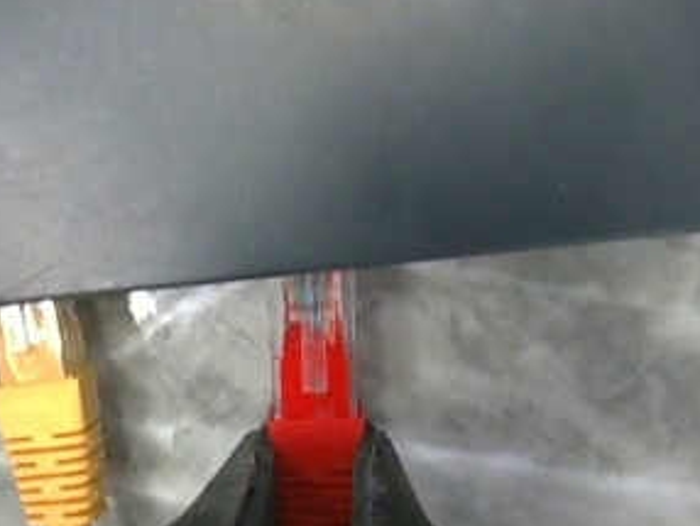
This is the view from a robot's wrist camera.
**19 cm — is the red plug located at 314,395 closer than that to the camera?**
yes

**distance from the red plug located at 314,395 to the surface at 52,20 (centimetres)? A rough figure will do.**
~6 cm

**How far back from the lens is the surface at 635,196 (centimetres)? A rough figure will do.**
It's about 12 cm away.

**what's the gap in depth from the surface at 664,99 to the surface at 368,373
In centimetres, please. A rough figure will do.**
Roughly 3 cm farther from the camera.

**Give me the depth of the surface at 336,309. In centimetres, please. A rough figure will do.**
Somewhere near 14 cm.

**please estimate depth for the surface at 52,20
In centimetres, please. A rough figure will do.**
Maybe 12 cm.

